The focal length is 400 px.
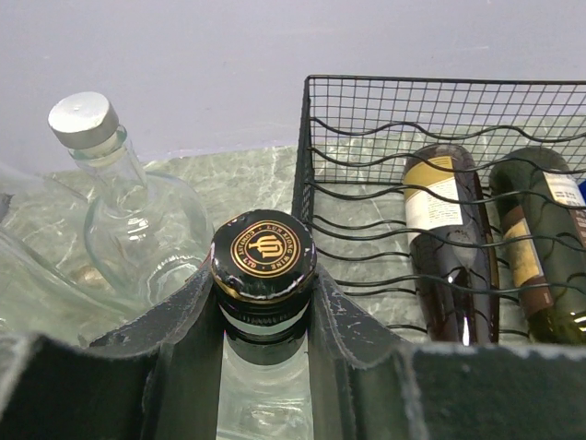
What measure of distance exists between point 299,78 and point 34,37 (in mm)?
280

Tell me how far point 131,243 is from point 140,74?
0.827 feet

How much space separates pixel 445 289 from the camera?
33.3 cm

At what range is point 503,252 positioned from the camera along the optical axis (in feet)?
1.32

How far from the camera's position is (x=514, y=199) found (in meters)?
0.38

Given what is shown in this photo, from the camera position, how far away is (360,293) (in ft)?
1.28

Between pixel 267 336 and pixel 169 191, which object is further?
pixel 169 191

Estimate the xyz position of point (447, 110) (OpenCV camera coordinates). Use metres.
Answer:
(0.195, -0.139, 0.506)

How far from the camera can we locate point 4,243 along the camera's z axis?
121 mm

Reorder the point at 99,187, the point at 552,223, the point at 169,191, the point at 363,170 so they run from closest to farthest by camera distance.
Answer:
the point at 99,187
the point at 169,191
the point at 552,223
the point at 363,170

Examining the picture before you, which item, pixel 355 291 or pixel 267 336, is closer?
pixel 267 336

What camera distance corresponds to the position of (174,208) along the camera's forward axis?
286 millimetres

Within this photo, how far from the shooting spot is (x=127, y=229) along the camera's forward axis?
270mm

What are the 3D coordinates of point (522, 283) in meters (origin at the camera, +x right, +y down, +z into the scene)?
(0.198, 0.055, 0.343)

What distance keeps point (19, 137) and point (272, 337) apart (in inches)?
20.32

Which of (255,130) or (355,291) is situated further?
(255,130)

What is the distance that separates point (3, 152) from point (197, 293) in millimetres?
541

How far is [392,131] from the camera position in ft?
1.72

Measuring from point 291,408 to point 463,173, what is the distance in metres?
0.27

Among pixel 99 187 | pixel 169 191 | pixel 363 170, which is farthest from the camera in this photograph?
pixel 363 170

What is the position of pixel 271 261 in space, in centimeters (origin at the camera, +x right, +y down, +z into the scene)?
(-0.6, 1.2, 11.2)

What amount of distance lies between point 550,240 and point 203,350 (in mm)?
347

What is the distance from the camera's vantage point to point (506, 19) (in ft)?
1.42
